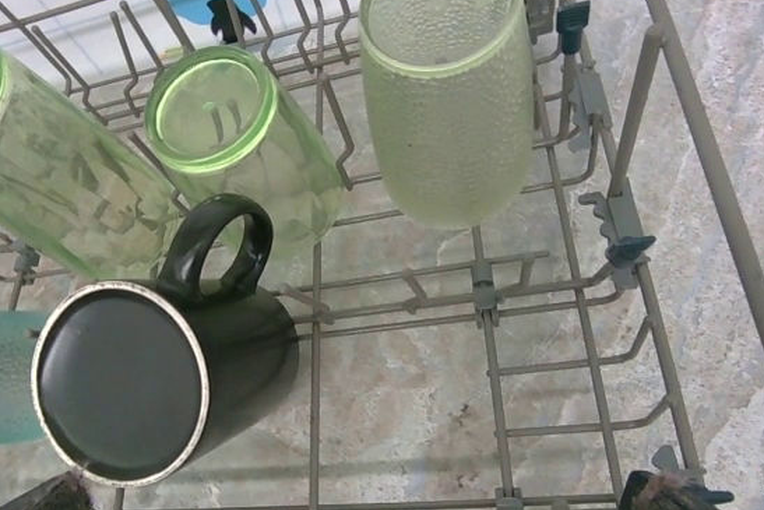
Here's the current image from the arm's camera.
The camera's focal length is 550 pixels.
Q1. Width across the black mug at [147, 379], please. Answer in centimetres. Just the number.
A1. 7.7

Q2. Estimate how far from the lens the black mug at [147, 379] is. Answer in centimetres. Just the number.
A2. 20.5

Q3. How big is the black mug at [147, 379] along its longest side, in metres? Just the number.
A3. 0.115

